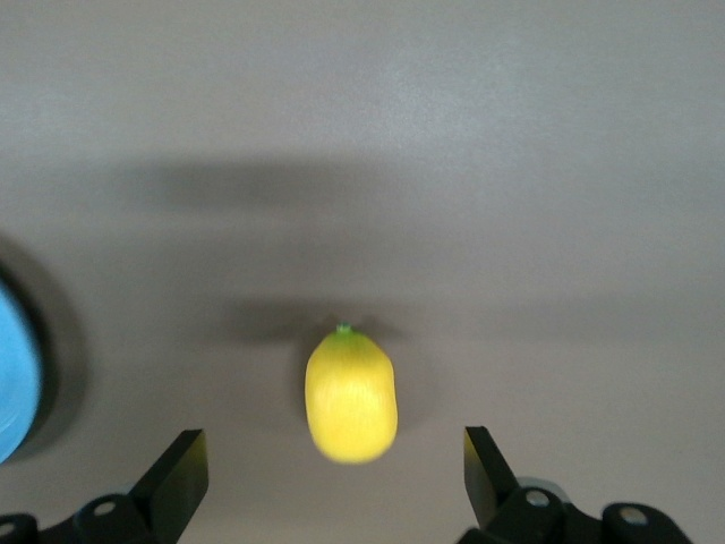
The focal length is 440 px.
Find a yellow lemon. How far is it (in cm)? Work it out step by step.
Position in the image: (348, 380)
Edges: (343, 323), (356, 463)
Apparent span = √((356 − 343)² + (463 − 323)²) = 141 px
Actual span ≈ 8.9 cm
Depth = focal length × actual span / apparent span = 440 × 8.9 / 141 = 27.8 cm
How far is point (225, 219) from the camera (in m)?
0.284
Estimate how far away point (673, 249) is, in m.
0.288
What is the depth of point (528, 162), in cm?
27.4
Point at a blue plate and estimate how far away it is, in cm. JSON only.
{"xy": [20, 359], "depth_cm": 29.5}
